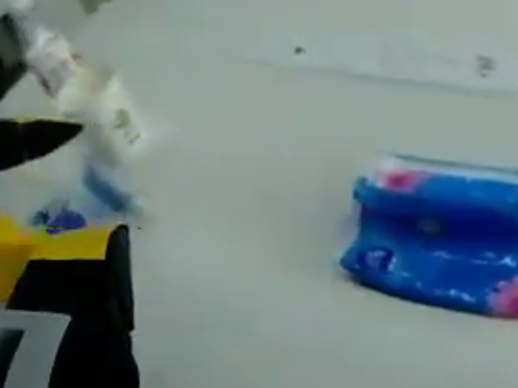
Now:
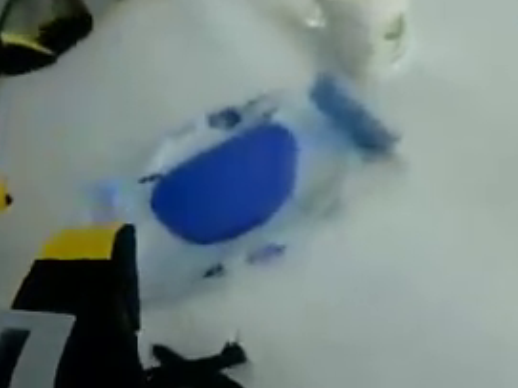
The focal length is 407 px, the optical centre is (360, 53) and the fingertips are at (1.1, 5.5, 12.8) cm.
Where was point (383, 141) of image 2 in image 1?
[124, 201]
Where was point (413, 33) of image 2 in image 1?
[140, 119]
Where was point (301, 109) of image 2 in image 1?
[80, 194]
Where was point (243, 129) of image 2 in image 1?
[50, 220]
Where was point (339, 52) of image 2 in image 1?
[97, 146]
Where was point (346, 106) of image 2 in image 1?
[103, 184]
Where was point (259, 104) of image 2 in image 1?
[58, 199]
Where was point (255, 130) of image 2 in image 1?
[56, 219]
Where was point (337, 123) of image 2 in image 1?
[100, 197]
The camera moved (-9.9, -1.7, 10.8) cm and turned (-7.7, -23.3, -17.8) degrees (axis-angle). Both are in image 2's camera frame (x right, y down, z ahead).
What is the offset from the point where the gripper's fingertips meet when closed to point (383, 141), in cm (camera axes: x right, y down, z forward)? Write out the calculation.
Match in image 1: (124, 201)
Lens distortion: too large to triangulate
Depth by eye ≈ 23.2 cm
Right of the camera = (x − centre x) × depth / focal length = (383 − 360) × 23.2 / 407 = 1.3 cm
Down from the camera = (y − centre y) × depth / focal length = (141 − 53) × 23.2 / 407 = 5.0 cm
Offset = (right, down, depth) − fingertips = (1.3, 5.0, 23.2) − (1.1, 5.5, 12.8) = (0.2, -0.5, 10.4) cm
Between the fingers? no
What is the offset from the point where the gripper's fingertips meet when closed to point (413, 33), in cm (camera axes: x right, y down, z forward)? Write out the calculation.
Match in image 1: (140, 119)
Lens distortion: too large to triangulate
Depth by eye ≈ 34.1 cm
Right of the camera = (x − centre x) × depth / focal length = (413 − 360) × 34.1 / 407 = 4.4 cm
Down from the camera = (y − centre y) × depth / focal length = (33 − 53) × 34.1 / 407 = -1.7 cm
Offset = (right, down, depth) − fingertips = (4.4, -1.7, 34.1) − (1.1, 5.5, 12.8) = (3.3, -7.2, 21.3) cm
Between the fingers? no
